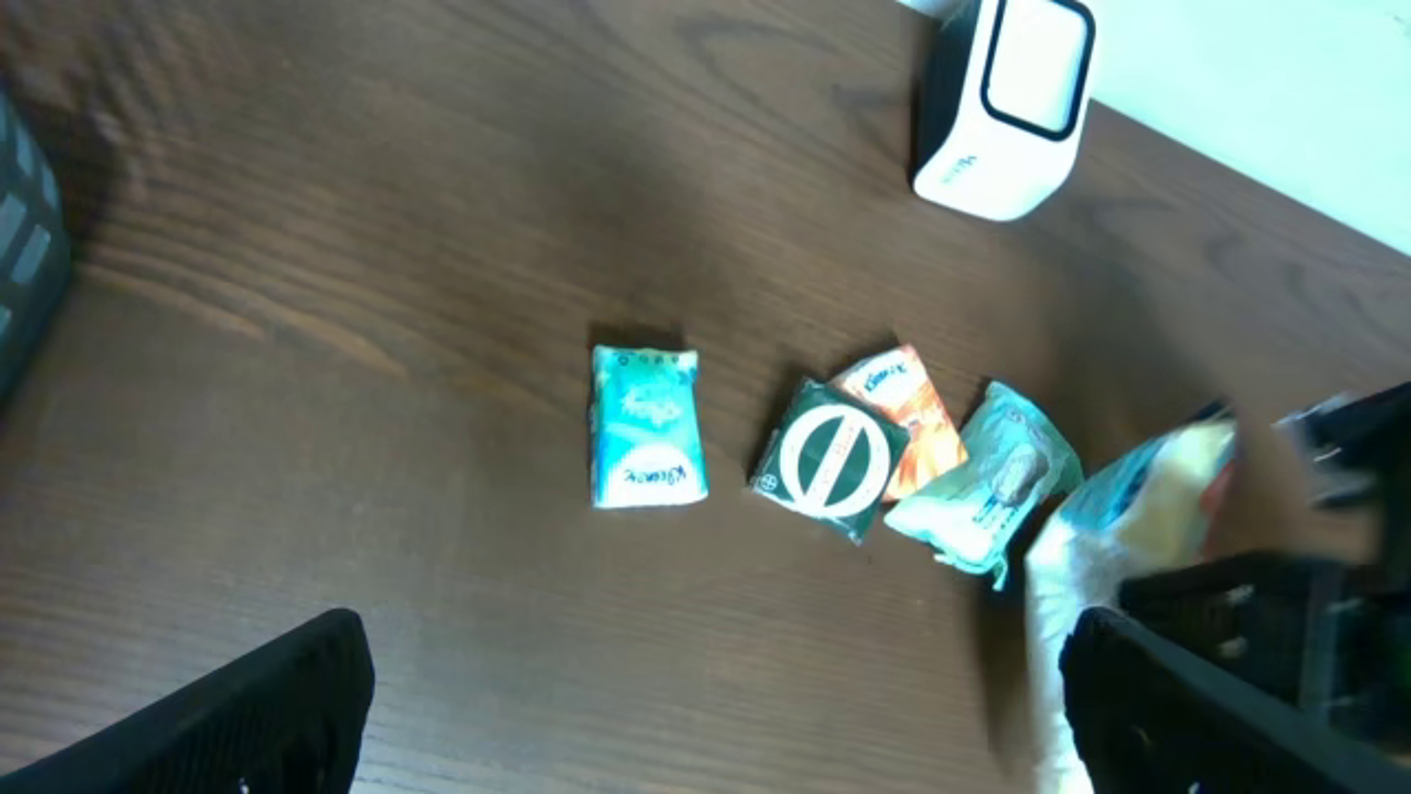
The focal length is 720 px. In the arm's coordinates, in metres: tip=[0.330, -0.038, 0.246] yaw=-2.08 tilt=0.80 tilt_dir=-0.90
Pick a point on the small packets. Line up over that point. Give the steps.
Small packets: at (838, 451)
Going straight down, the gripper lands at: (501, 610)
Gap right in the image: about 0.151 m
Gap up in the image: about 0.078 m
Image right, in the arm's axes = (cos(yaw), sin(yaw)) = (cos(-2.08), sin(-2.08)) = (-0.487, -0.873)
Image up, in the arm's axes = (-sin(yaw), cos(yaw)) = (0.873, -0.487)
Move = gap right * image right + gap up * image up = 0.151 * (-0.487, -0.873) + 0.078 * (0.873, -0.487) = (-0.005, -0.170) m
Goal = tip + move = (0.330, -0.038) + (-0.005, -0.170) = (0.325, -0.208) m
Length of the move = sqrt((-0.005)^2 + (-0.170)^2) = 0.170 m
Already lined up (within 0.02 m)? 0.170 >= 0.02, so no
